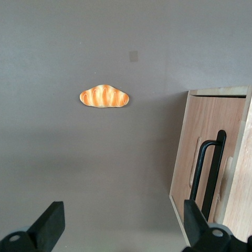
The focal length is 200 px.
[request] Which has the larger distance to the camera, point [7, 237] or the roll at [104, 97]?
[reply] The roll at [104, 97].
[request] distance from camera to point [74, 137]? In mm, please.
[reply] 622 millimetres.
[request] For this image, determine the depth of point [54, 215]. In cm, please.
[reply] 13.2 centimetres.
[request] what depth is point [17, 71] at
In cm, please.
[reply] 59.9 centimetres.
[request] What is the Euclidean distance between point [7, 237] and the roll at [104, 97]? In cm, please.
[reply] 48.0 centimetres.
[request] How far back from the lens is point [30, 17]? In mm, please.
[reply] 577 millimetres.
